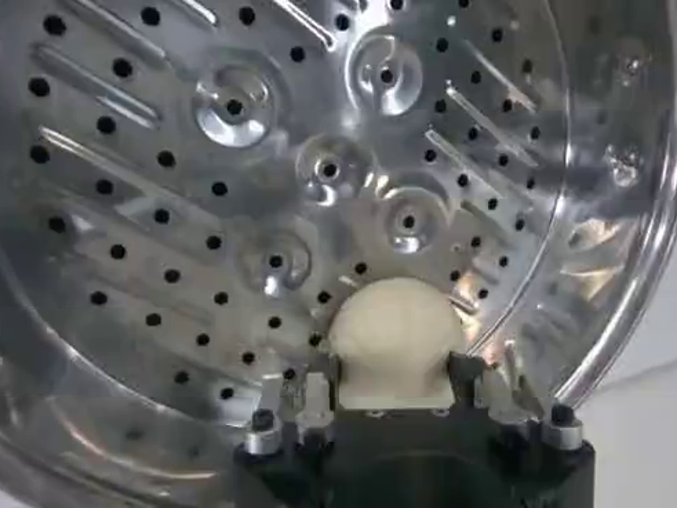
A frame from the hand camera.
Query: Can you tell me whether pixel (499, 120) or pixel (601, 423) is closer to the camera?
A: pixel (601, 423) B: pixel (499, 120)
Result: B
Query: does pixel (433, 32) exceed 50 cm in distance from the camera
A: Yes B: No
Result: B
Query: I want to know how far pixel (399, 312) is from the camera.
A: 10 cm B: 5 cm C: 20 cm
Result: C
Query: Length of the straight line joining pixel (433, 32) and pixel (601, 423)?
A: 92 cm B: 47 cm C: 362 cm D: 183 cm
Result: B
Query: What's the z-distance of pixel (226, 87) from the camera?
A: 19 cm B: 34 cm C: 61 cm D: 108 cm
Result: A
